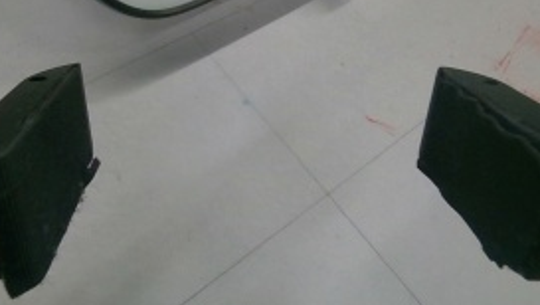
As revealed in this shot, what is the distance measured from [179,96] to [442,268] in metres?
0.120

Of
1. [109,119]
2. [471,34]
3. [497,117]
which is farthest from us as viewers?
[471,34]

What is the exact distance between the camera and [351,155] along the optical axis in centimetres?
17.8

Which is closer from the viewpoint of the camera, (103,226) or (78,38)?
(103,226)

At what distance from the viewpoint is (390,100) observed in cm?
19.4

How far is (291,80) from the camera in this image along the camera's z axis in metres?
0.188

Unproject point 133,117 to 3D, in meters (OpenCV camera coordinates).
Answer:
(-0.054, -0.014, 0.165)

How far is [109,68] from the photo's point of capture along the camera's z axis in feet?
0.565

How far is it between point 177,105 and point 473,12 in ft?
0.538

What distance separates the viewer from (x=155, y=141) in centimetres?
16.3

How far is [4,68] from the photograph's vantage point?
16.3 cm

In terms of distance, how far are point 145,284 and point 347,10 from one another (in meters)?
0.156

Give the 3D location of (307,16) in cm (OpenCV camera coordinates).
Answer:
(1.8, -6.5, 20.6)

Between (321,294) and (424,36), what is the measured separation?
136 millimetres

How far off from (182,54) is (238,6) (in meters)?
0.040

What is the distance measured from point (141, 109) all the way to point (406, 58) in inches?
4.91

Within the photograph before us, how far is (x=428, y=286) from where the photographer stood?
161 millimetres

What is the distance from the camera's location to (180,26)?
189 mm

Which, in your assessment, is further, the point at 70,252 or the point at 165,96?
the point at 165,96

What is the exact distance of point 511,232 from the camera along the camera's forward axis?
80 millimetres

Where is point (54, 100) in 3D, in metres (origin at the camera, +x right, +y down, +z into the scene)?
(-0.043, -0.010, 0.081)

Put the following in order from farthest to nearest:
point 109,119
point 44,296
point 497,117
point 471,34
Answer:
1. point 471,34
2. point 109,119
3. point 44,296
4. point 497,117

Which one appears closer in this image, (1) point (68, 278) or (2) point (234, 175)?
(1) point (68, 278)
